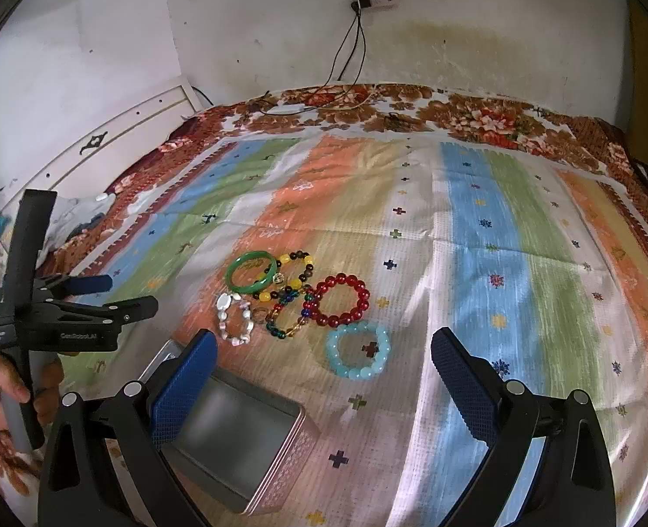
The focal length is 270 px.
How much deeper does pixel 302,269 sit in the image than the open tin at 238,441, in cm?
20.9 centimeters.
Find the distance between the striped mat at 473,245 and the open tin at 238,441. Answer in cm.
35.5 centimeters.
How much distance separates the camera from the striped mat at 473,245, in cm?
33.2 centimeters.
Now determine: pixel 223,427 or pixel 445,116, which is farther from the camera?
Pixel 445,116.
